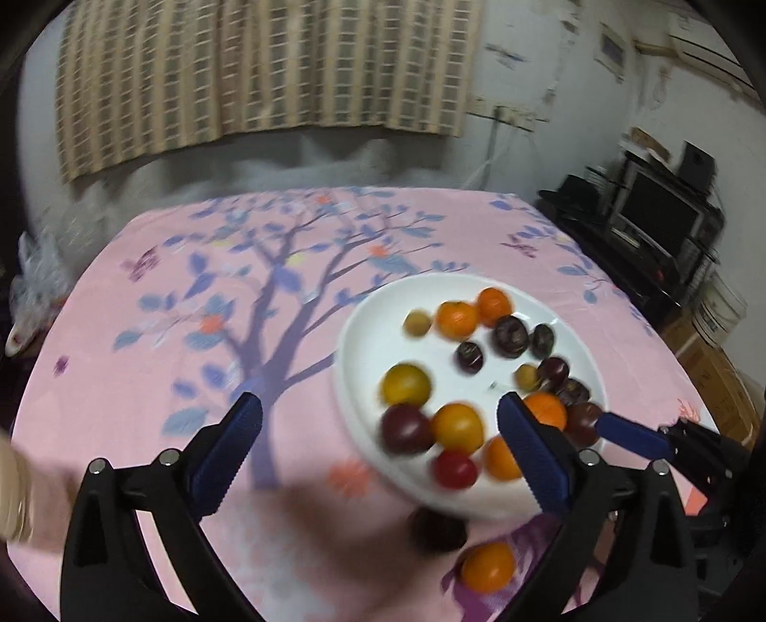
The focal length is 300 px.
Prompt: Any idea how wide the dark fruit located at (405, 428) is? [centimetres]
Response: 3.2

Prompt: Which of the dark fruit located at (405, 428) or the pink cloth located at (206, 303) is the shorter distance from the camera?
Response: dark fruit

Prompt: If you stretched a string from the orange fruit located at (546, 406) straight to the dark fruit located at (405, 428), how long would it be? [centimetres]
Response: 11.3

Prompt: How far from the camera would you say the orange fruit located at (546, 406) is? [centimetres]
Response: 19.1

